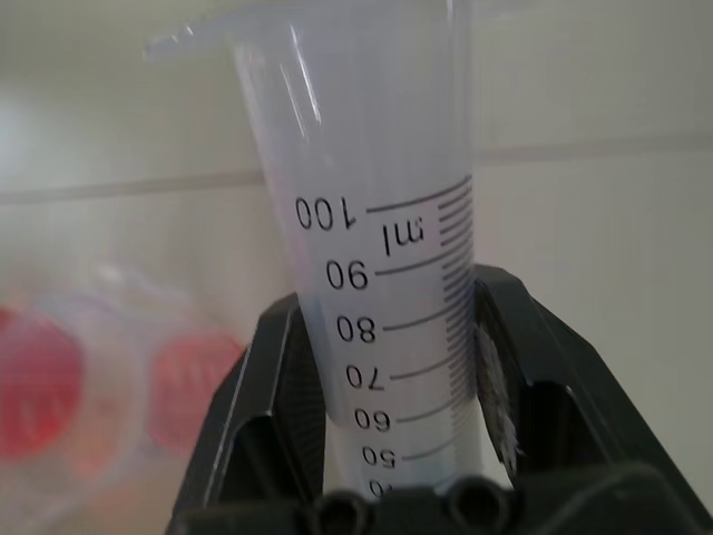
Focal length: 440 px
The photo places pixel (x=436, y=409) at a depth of 7.9 cm.
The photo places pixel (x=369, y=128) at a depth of 6.1 cm.
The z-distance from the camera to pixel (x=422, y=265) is 6.8 cm.
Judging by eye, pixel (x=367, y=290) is 6.9 cm from the camera.
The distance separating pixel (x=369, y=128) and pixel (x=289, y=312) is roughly 3.5 cm.
